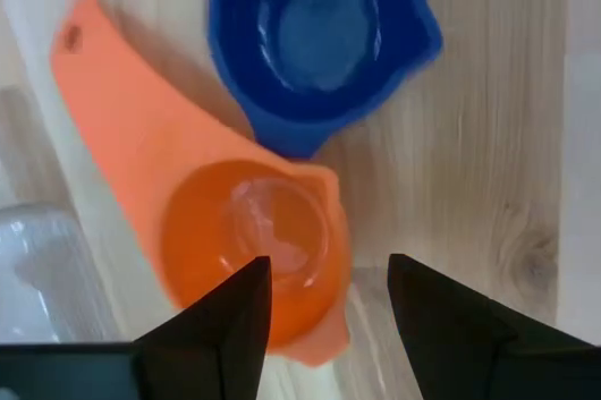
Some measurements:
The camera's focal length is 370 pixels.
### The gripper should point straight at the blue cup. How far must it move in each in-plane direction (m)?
Left: 0.004 m, up: 0.060 m.

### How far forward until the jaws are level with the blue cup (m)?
Roughly 0.023 m.

